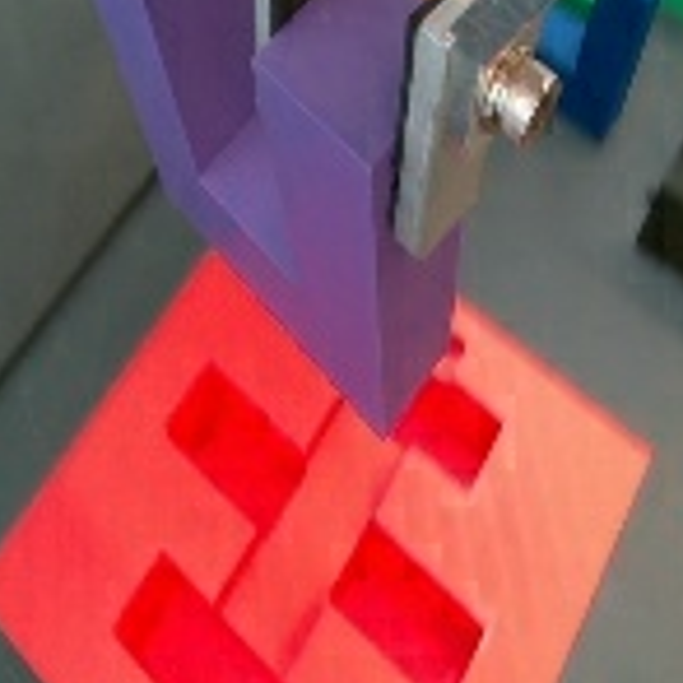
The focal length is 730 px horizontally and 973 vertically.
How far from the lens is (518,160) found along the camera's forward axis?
0.48 metres

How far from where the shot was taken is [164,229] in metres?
0.47

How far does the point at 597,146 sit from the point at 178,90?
1.189 feet

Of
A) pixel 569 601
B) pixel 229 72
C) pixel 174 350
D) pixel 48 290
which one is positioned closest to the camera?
pixel 229 72

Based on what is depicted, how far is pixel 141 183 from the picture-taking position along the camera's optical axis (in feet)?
1.55

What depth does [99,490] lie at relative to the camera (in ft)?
1.16

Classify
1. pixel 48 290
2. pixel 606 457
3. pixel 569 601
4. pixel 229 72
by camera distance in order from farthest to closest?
1. pixel 48 290
2. pixel 606 457
3. pixel 569 601
4. pixel 229 72

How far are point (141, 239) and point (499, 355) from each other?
235mm

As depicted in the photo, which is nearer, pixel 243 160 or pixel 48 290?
pixel 243 160

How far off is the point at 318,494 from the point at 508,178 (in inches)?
8.43

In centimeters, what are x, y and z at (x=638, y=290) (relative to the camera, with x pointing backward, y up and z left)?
(-44.5, 2.4, -18.0)

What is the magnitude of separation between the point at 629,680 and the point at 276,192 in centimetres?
27.6

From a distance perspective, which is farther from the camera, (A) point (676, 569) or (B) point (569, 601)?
(A) point (676, 569)

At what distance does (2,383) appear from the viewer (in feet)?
1.42

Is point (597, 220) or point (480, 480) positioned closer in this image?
point (480, 480)

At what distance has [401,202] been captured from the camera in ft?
0.45

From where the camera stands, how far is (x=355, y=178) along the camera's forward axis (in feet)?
0.44

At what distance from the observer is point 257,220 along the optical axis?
0.683 feet

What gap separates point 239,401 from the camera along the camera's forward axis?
37.9cm

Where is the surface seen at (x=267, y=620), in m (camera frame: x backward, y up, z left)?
(-0.340, -0.096, 0.035)

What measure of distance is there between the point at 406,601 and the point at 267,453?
92mm

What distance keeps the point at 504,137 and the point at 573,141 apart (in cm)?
4.6

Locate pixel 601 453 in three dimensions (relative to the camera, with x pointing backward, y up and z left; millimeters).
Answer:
(-354, -40, -124)
